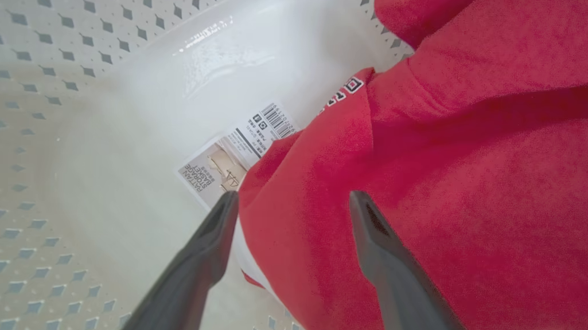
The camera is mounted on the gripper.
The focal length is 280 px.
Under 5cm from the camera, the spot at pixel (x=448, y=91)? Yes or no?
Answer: no
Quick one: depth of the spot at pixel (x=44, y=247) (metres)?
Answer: It's roughly 0.146m from the lens.
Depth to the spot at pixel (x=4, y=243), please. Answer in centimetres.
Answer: The spot at pixel (x=4, y=243) sits about 12.6cm away.
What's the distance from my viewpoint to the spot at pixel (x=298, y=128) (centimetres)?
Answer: It's 21.0cm away.
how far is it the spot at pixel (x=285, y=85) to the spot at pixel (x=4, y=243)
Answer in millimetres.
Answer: It's about 188mm.
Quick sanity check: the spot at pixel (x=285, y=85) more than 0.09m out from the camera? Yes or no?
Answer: yes
